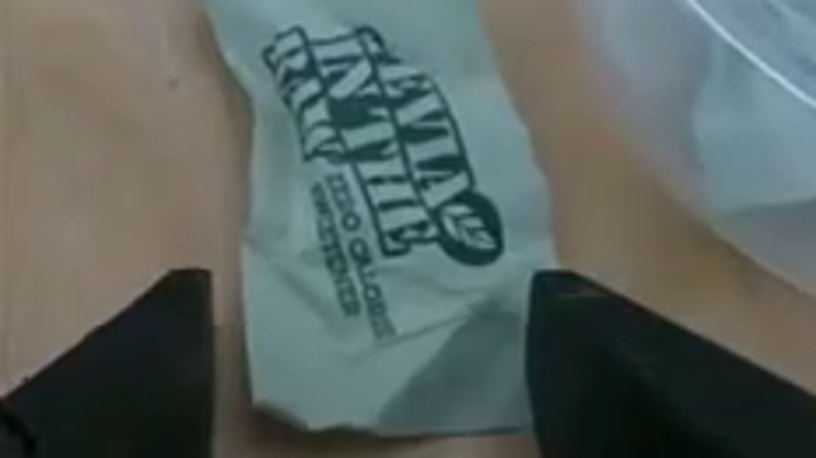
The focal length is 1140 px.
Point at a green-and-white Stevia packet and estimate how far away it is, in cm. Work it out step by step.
Location: (397, 225)
Edge pixels: (250, 190), (531, 152)
Span in pixels = sqrt((531 - 250)^2 + (190 - 152)^2) = 284 px
Physical span: about 3.0 cm
Depth = focal length * physical span / span in pixels = 1140 * 3.0 / 284 = 12.0 cm
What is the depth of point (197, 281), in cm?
10.3
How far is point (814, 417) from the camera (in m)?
0.074
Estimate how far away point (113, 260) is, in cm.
11.4
